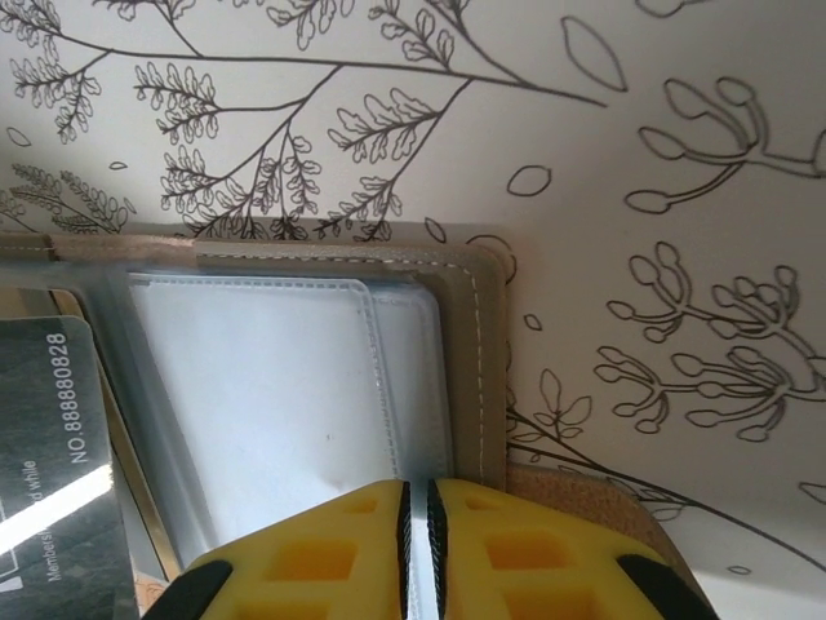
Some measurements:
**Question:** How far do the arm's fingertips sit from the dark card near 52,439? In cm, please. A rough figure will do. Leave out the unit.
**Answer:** 7

